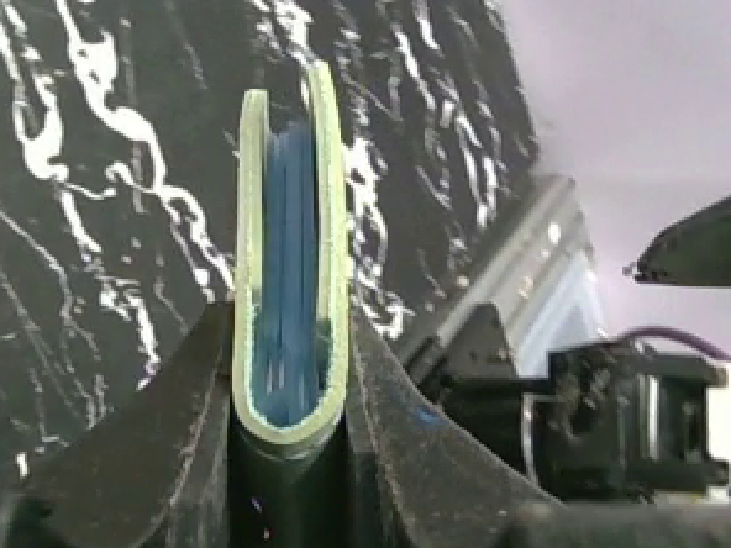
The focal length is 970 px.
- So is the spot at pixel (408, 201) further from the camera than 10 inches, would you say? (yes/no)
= Yes
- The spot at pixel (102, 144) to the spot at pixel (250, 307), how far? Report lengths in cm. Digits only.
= 27.0
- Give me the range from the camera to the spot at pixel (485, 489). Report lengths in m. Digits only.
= 0.081
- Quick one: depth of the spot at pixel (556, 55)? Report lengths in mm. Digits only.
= 721
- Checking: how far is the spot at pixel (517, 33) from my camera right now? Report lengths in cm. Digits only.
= 72.3
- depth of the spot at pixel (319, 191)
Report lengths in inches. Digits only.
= 4.9
